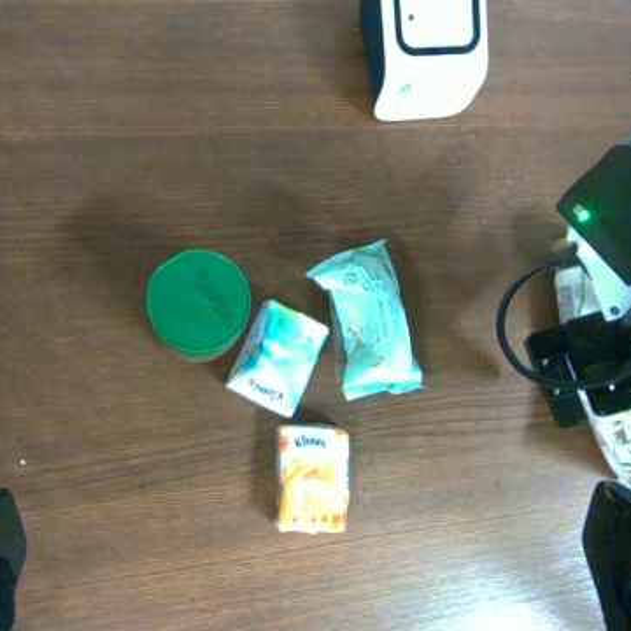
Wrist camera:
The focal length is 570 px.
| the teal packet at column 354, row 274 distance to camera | 42.5 cm |
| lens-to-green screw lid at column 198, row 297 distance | 36.2 cm |
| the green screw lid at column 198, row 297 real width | 6.6 cm |
